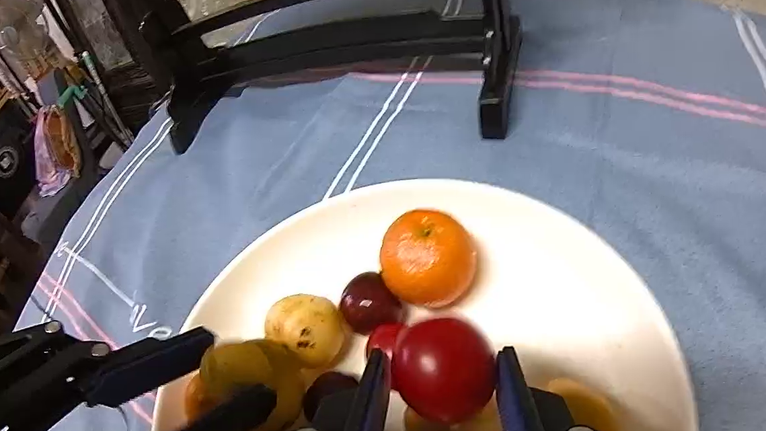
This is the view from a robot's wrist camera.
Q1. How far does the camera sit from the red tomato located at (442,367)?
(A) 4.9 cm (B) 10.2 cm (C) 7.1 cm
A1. (B)

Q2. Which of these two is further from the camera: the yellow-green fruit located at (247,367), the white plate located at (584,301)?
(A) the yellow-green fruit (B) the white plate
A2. (B)

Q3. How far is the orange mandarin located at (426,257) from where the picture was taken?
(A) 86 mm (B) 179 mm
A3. (B)

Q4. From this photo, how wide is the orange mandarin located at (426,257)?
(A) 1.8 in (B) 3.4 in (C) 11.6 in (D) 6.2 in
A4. (A)

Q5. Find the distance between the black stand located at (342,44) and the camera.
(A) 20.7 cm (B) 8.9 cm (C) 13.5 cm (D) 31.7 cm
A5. (D)

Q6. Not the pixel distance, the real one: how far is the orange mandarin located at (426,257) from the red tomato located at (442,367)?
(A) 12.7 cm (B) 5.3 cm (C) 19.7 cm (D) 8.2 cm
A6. (D)

